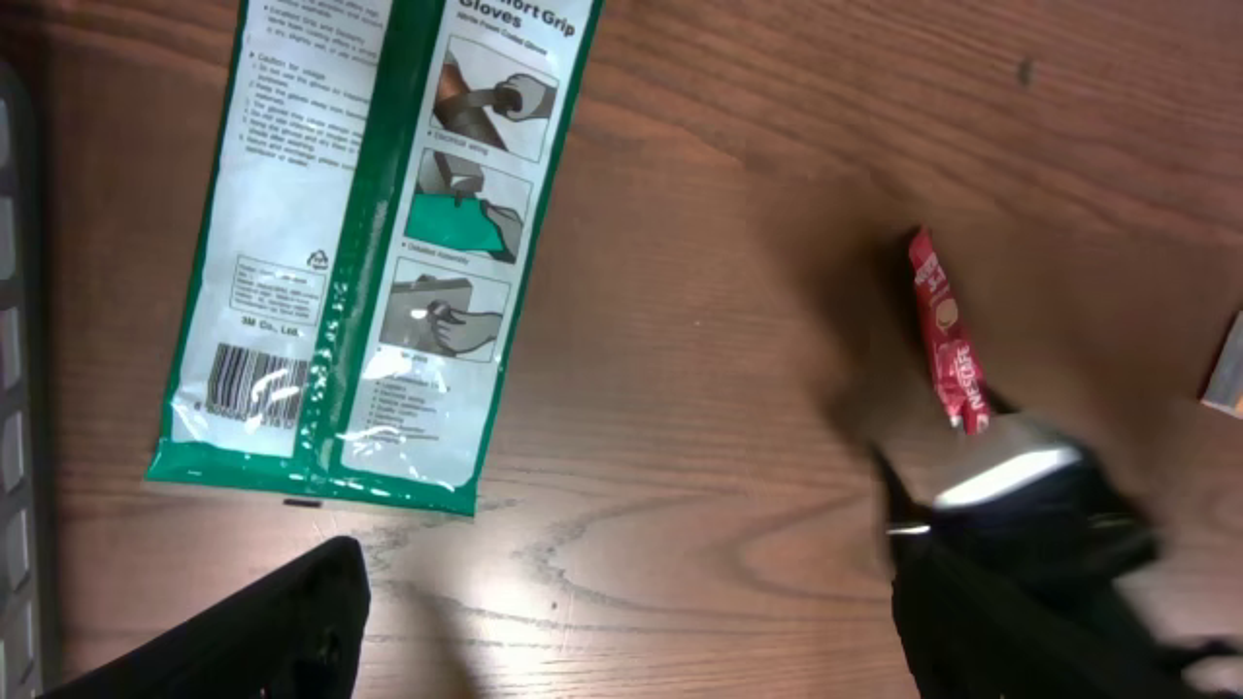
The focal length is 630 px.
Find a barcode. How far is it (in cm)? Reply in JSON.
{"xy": [257, 381], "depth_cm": 26.6}
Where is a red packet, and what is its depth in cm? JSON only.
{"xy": [952, 356], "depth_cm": 36.8}
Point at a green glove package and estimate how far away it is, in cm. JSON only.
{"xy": [399, 98], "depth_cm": 26.1}
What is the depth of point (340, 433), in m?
0.280
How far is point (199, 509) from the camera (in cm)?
28.4
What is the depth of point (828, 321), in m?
0.362
